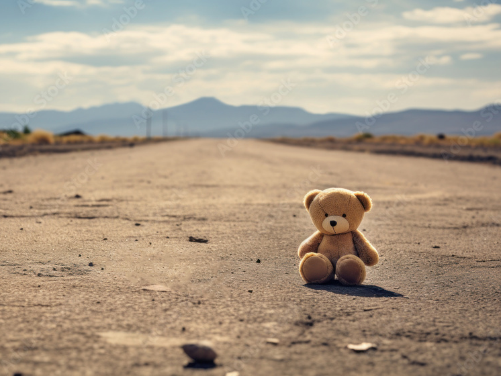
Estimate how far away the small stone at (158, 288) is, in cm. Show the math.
Endpoints: (141, 288), (171, 290)
Real span ≈ 22.7 cm
Span in pixels = √((171 − 141)² + (290 − 288)²) = 30 px
Focal length ≈ 530 px
Distance = focal length × real span / span in pixels = 530 × 22.7 / 30 = 401.0 cm
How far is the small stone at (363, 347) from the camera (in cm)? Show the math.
Endpoints: (347, 348), (376, 345)
Real span ≈ 15.6 cm
Span in pixels = √((376 − 347)² + (348 − 345)²) = 29 px
Distance = focal length × real span / span in pixels = 530 × 15.6 / 29 = 285.1 cm
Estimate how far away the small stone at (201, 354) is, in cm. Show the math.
Endpoints: (181, 348), (217, 356)
Real span ≈ 18.0 cm
Span in pixels = √((217 − 181)² + (356 − 348)²) = 37 px
Distance = focal length × real span / span in pixels = 530 × 18.0 / 37 = 257.8 cm
